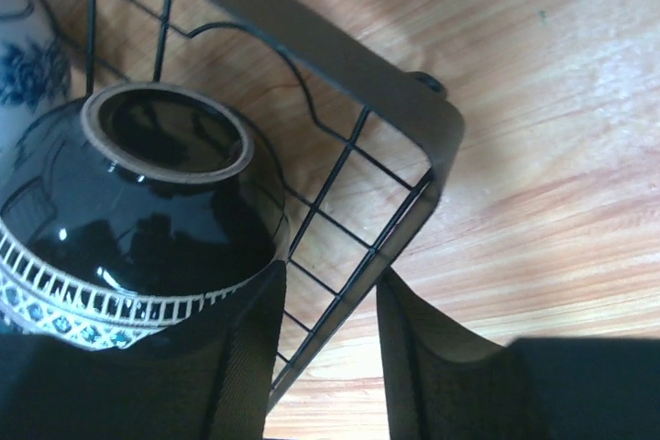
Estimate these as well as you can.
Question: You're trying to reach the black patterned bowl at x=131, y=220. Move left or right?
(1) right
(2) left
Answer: 2

